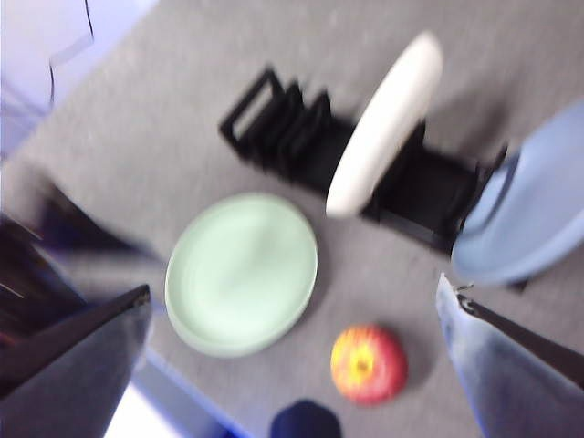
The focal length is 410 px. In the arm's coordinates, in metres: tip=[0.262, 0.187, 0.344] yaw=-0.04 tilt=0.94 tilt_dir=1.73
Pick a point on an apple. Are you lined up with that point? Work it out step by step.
Apple: at (368, 364)
Going straight down, the gripper lands at: (385, 412)
Offset right in the image ~ -0.006 m
Offset up in the image ~ 0.033 m
Image right, in the arm's axes = (cos(yaw), sin(yaw)) = (cos(-0.04), sin(-0.04)) = (0.999, -0.040)
Image up, in the arm's axes = (-sin(yaw), cos(yaw)) = (0.040, 0.999)
Move = offset right * image right + offset up * image up = -0.006 * (0.999, -0.040) + 0.033 * (0.040, 0.999) = (-0.005, 0.033) m
Goal = tip + move = (0.262, 0.187) + (-0.005, 0.033) = (0.257, 0.220) m
Length of the move = sqrt((-0.005)**2 + 0.033**2) = 0.033 m
Lined up (within 0.02 m)? 0.033 >= 0.02, so no
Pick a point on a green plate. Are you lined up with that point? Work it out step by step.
Green plate: at (242, 273)
Going straight down, the gripper lands at: (385, 412)
Offset right in the image ~ -0.161 m
Offset up in the image ~ 0.160 m
Image right, in the arm's axes = (cos(yaw), sin(yaw)) = (cos(-0.04), sin(-0.04)) = (0.999, -0.040)
Image up, in the arm's axes = (-sin(yaw), cos(yaw)) = (0.040, 0.999)
Move = offset right * image right + offset up * image up = -0.161 * (0.999, -0.040) + 0.160 * (0.040, 0.999) = (-0.154, 0.166) m
Goal = tip + move = (0.262, 0.187) + (-0.154, 0.166) = (0.108, 0.353) m
Length of the move = sqrt((-0.154)**2 + 0.166**2) = 0.226 m
Lined up (within 0.02 m)? 0.226 >= 0.02, so no
